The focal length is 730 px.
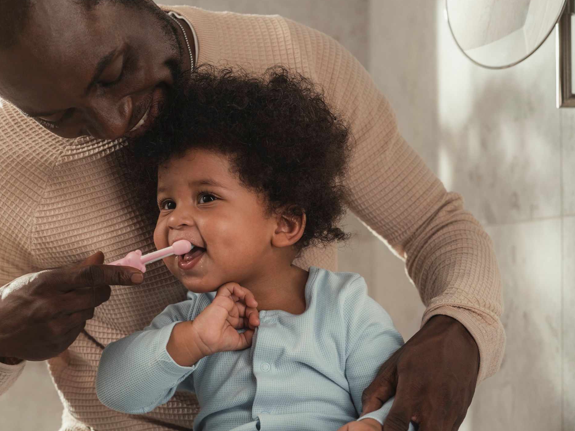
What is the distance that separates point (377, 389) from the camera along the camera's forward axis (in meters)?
0.81

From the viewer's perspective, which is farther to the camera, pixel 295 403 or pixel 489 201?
pixel 489 201

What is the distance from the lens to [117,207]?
101cm

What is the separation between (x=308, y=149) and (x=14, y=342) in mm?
440

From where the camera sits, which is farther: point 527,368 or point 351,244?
point 351,244

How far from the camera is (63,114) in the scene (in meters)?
0.82

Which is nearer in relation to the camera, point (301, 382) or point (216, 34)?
point (301, 382)

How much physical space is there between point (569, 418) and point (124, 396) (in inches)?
26.8

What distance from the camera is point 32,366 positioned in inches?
81.7

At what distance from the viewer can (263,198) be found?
3.10 feet

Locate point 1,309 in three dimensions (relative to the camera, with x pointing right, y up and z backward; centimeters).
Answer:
(-33, -11, -83)

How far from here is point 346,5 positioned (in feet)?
7.85

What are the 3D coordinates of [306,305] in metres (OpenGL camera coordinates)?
(0.02, -0.12, -0.97)

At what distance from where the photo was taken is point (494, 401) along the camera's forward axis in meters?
1.43

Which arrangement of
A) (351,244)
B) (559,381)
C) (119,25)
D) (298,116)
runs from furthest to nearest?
(351,244), (559,381), (298,116), (119,25)

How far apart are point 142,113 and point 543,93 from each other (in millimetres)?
679

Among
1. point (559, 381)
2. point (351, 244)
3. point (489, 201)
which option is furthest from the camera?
point (351, 244)

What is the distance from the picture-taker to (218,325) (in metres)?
0.86

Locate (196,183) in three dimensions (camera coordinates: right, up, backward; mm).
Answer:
(-112, 40, -904)

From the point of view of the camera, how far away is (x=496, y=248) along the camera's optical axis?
143cm

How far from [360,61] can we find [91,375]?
1.61 meters

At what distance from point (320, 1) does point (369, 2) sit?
0.16 metres

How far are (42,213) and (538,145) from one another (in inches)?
31.4
